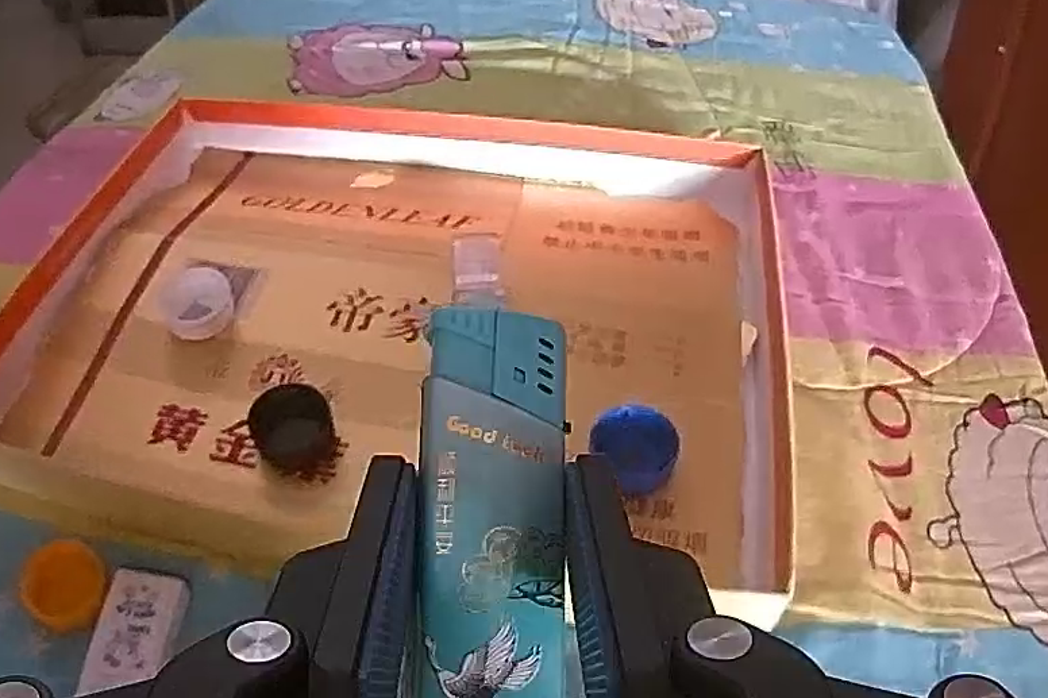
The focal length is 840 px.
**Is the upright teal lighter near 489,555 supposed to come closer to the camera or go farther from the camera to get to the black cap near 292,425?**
farther

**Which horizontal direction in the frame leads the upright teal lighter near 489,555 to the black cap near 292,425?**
left

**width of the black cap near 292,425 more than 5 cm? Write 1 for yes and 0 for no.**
0

